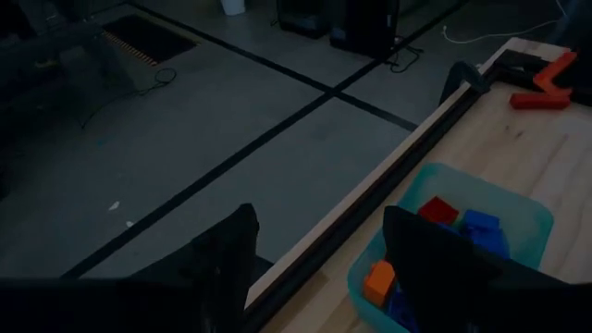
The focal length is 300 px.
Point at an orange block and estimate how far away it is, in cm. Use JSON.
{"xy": [379, 280], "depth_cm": 28.6}
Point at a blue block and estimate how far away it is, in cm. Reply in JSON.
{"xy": [479, 220], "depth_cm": 31.5}
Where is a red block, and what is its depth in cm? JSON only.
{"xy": [437, 211], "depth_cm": 34.0}
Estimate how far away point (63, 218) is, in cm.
152.3
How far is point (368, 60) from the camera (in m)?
2.324
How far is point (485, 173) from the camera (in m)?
0.403
